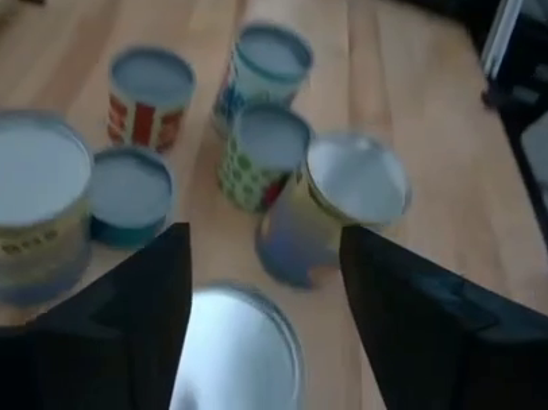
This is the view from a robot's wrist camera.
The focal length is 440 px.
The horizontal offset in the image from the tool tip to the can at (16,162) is 0.115 m to the left.
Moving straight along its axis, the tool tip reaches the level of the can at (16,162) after 0.102 m.
